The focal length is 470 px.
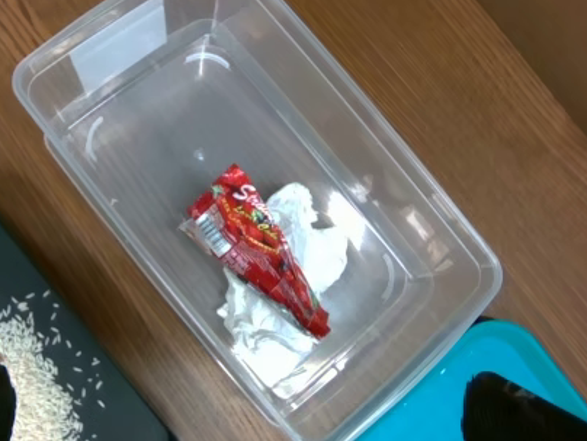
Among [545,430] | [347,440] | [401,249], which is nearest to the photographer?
[545,430]

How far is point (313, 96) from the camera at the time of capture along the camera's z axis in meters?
0.383

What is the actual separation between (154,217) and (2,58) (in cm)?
18.9

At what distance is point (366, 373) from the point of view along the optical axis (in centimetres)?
41.0

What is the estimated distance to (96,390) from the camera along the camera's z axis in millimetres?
349

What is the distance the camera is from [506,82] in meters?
0.501

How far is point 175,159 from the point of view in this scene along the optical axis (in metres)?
0.396

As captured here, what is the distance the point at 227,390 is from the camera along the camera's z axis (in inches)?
14.90

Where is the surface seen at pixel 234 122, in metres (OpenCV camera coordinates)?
(-0.053, -0.086, 0.417)

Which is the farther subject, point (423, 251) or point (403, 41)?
point (403, 41)

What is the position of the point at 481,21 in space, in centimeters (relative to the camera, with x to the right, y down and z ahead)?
(19.1, -20.4, 50.6)

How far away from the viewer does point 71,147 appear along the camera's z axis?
372 mm

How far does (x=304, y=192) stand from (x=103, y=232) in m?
0.167

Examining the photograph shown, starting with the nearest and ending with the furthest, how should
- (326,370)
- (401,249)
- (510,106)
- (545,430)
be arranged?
(545,430), (326,370), (401,249), (510,106)

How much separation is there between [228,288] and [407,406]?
0.609ft

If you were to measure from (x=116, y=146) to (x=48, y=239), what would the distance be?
9.5 centimetres

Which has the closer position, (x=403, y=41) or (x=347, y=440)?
(x=347, y=440)

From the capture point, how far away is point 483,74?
496mm

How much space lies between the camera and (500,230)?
0.469 meters

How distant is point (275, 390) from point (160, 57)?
29.7cm

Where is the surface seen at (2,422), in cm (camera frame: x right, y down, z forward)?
(-5.7, 3.9, 8.5)

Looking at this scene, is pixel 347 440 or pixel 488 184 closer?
pixel 347 440

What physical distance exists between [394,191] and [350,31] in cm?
18.3
